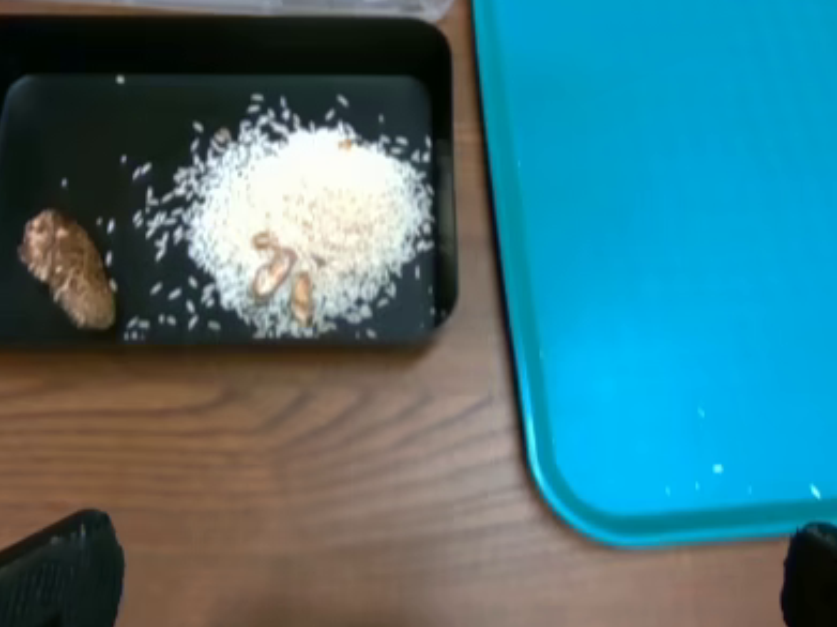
Please state the horizontal and vertical adjustment that aligns the gripper's axis with the black tray at (65, 90).
Correction is 0.228 metres to the left and 0.007 metres up.
How big is the gap between the gripper tips and the teal tray at (803, 362)?
About 0.335 metres from the teal tray at (803, 362).
tcp to the black tray at (65, 90) along the approach axis, how far
Roughly 0.343 metres.
